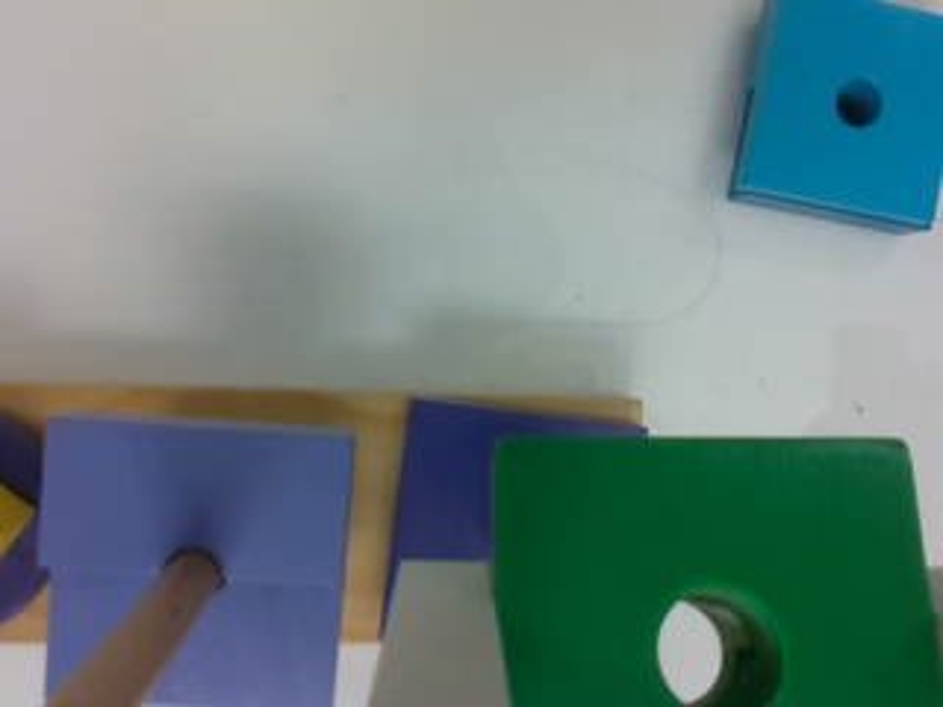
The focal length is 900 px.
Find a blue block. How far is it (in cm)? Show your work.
Pixel: (139, 490)
Edges: (42, 553), (342, 571)
Span in the image = √((342 - 42)² + (571 - 553)²) = 301 px
Physical span ≈ 7.5 cm
Distance from the camera = focal length × physical span / span in the image = 900 × 7.5 / 301 = 22.4 cm
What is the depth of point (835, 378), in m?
0.341
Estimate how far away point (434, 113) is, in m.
0.326
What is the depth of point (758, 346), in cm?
33.8
